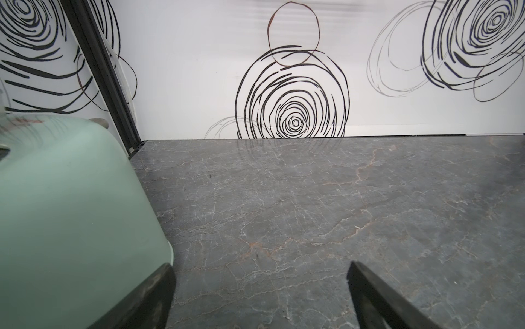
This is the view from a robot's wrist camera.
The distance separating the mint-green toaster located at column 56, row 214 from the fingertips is 0.117 meters.
